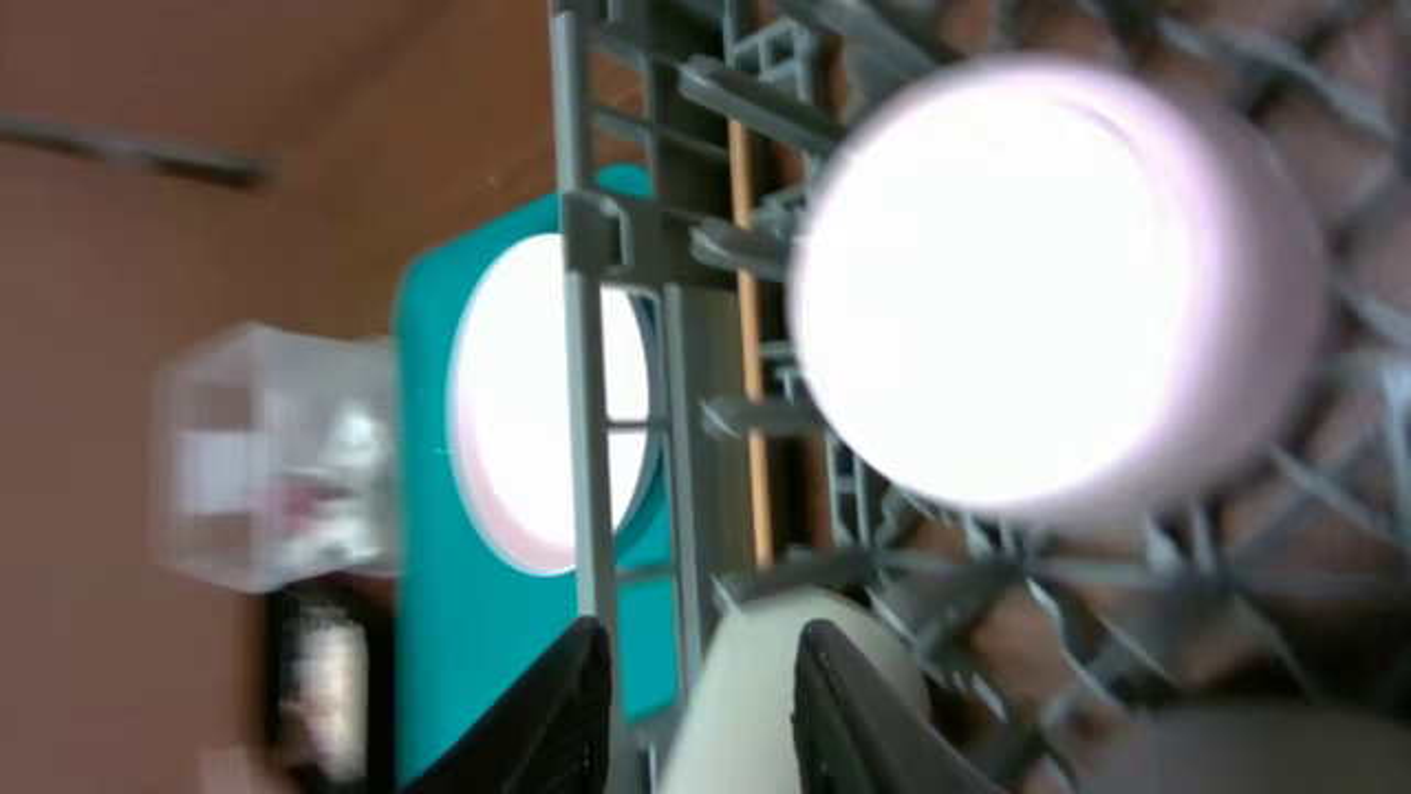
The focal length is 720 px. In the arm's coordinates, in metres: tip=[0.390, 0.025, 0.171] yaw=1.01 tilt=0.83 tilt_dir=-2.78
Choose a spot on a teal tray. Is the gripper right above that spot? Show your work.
Teal tray: pixel (481, 614)
Where the gripper would land: (1057, 523)
Offset right in the picture ~ -0.361 m
Offset up in the picture ~ -0.098 m
Picture right, in the arm's axes = (cos(yaw), sin(yaw)) = (cos(1.01), sin(1.01)) = (0.532, 0.847)
Picture up, in the arm's axes = (-sin(yaw), cos(yaw)) = (-0.847, 0.532)
Move = offset right * picture right + offset up * picture up = -0.361 * (0.532, 0.847) + (-0.098) * (-0.847, 0.532) = (-0.109, -0.358) m
New position = tip + move = (0.390, 0.025) + (-0.109, -0.358) = (0.281, -0.333) m
Length of the move = sqrt((-0.109)**2 + (-0.358)**2) = 0.374 m
Lined up (within 0.02 m)? 0.374 >= 0.02, so no
